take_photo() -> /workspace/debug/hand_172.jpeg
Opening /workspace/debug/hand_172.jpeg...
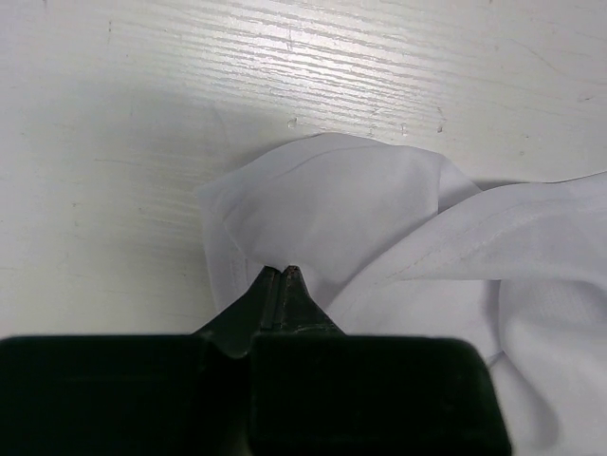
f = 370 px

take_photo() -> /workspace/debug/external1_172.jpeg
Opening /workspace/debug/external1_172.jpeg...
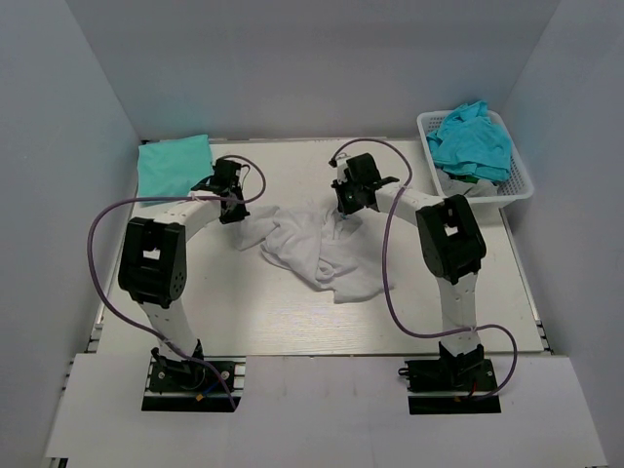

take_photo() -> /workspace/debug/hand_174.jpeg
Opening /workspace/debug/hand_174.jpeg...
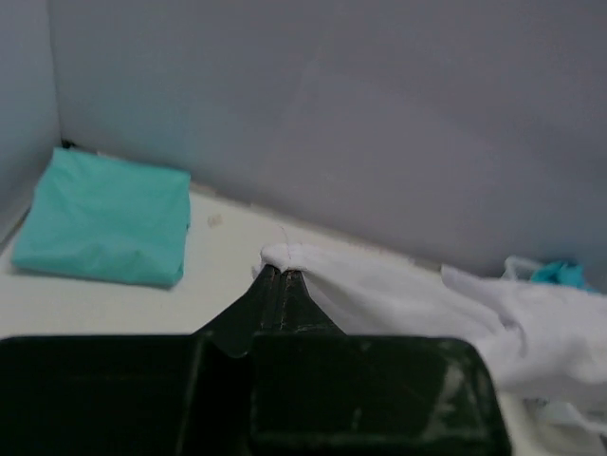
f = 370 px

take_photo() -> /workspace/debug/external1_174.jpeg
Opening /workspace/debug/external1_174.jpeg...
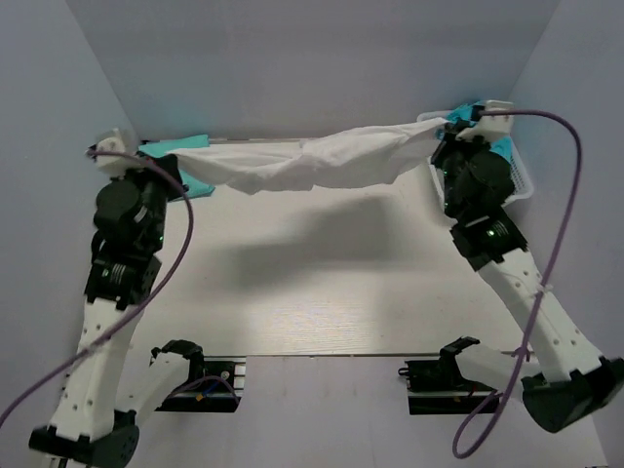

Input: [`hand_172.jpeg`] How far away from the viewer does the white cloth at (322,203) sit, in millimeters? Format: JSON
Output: {"value_mm": 164}
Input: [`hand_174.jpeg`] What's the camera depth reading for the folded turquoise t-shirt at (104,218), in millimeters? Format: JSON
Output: {"value_mm": 569}
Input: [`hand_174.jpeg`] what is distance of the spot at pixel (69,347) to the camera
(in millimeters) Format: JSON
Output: {"value_mm": 34}
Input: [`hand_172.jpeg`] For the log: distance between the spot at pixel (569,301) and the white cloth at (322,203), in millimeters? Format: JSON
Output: {"value_mm": 110}
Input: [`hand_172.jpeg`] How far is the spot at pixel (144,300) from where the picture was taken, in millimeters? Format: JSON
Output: {"value_mm": 183}
